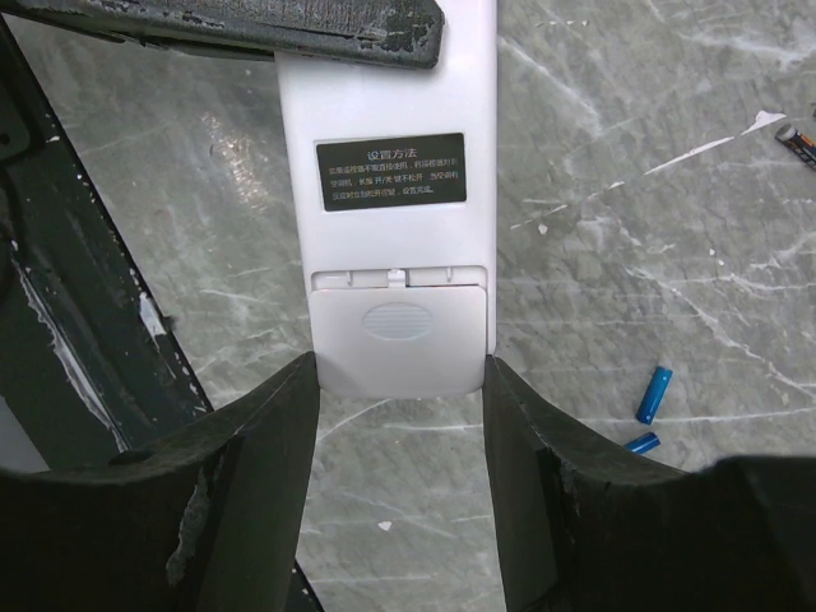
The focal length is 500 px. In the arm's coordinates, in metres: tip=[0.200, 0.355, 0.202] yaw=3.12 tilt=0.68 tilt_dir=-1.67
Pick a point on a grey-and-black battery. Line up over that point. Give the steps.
Grey-and-black battery: at (788, 134)
Where the gripper would land: (399, 365)
Error right in the image ≈ 0.255 m
Error up in the image ≈ 0.092 m
Image right, in the arm's axes = (cos(yaw), sin(yaw)) = (cos(3.12), sin(3.12)) = (-1.000, 0.022)
Image up, in the arm's axes = (-sin(yaw), cos(yaw)) = (-0.022, -1.000)
Move = error right × image right + error up × image up = 0.255 × (-1.000, 0.022) + 0.092 × (-0.022, -1.000) = (-0.257, -0.086) m
New position = tip + move = (0.200, 0.355) + (-0.257, -0.086) = (-0.057, 0.269) m
Length of the move = √((-0.257)² + (-0.086)²) = 0.271 m
Lined up to begin with (within 0.02 m)? 0.271 ≥ 0.02, so no
